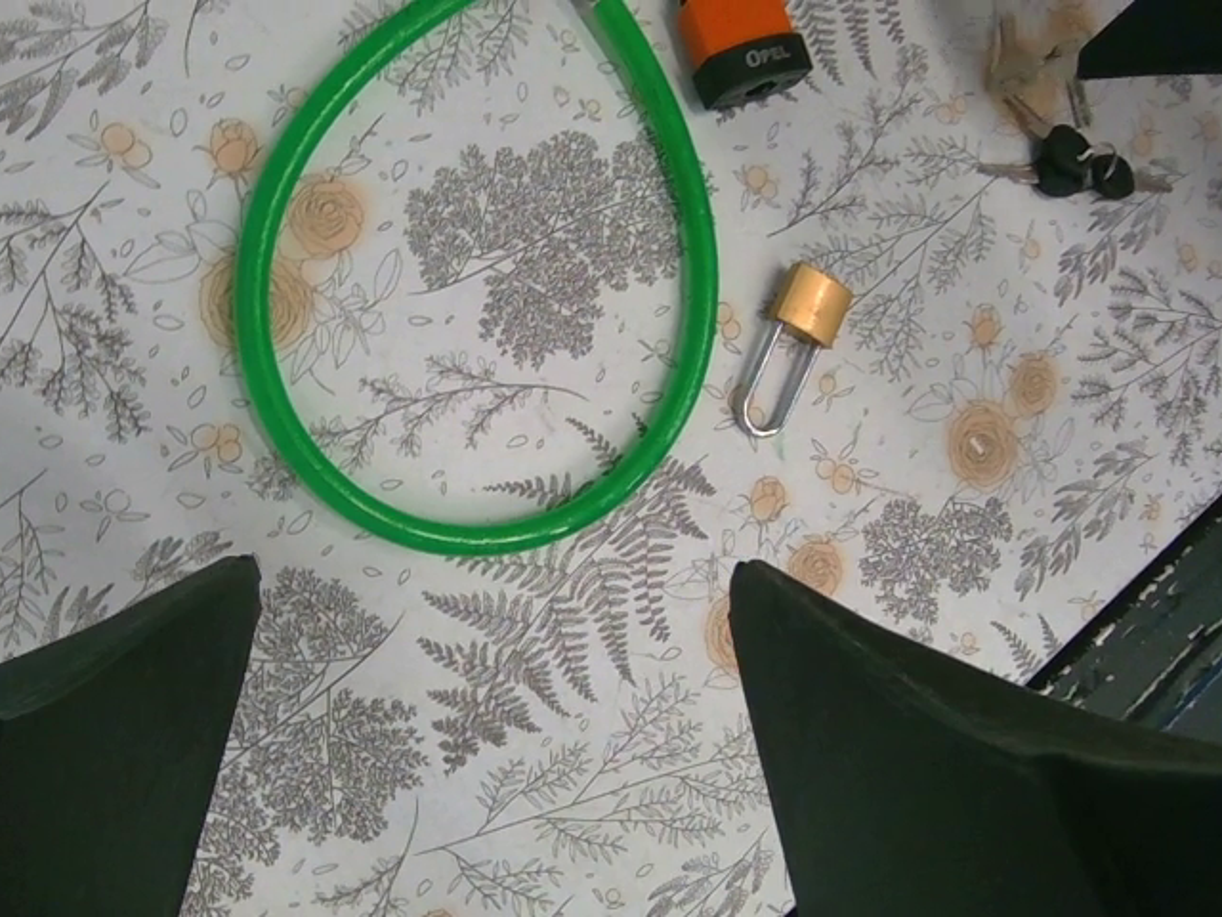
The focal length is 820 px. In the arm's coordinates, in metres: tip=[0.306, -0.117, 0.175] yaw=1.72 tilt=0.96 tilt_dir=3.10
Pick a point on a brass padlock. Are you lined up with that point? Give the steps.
Brass padlock: pixel (808, 310)
Spot straight below the gripper: (386, 541)
Error right in the image ~ 0.171 m
Error up in the image ~ 0.095 m
Image right, in the arm's axes = (cos(yaw), sin(yaw)) = (cos(1.72), sin(1.72)) = (-0.149, 0.989)
Image up, in the arm's axes = (-sin(yaw), cos(yaw)) = (-0.989, -0.149)
Move = error right * image right + error up * image up = 0.171 * (-0.149, 0.989) + 0.095 * (-0.989, -0.149) = (-0.119, 0.155) m
Goal = tip + move = (0.306, -0.117) + (-0.119, 0.155) = (0.187, 0.038) m
Length of the move = sqrt((-0.119)**2 + 0.155**2) = 0.195 m
Lined up (within 0.02 m)? 0.195 >= 0.02, so no
